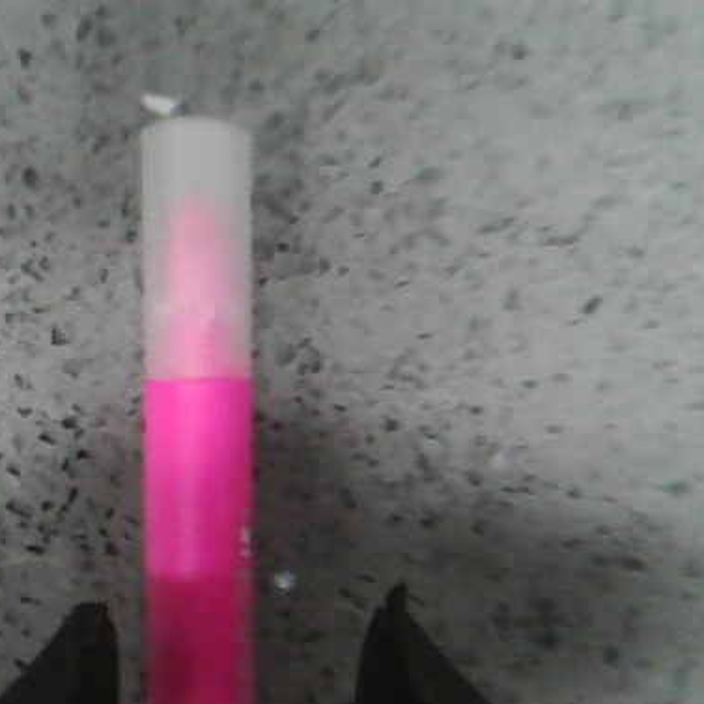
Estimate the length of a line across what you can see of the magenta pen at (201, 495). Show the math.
Actual size ≈ 1.4 cm
Opposite edges: (144, 496), (253, 495)
Size in pixels = sqrt((253 - 144)^2 + (496 - 495)^2) = 109 px
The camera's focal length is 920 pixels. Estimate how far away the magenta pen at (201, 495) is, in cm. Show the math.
Depth = focal length * actual size / size in pixels = 920 * 1.4 / 109 = 11.8 cm
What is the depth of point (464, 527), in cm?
14.5
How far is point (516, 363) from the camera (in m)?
0.145
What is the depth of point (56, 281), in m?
0.134
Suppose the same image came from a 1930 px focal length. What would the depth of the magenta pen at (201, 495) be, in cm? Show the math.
Depth = focal length * actual size / size in pixels = 1930 * 1.4 / 109 = 24.8 cm
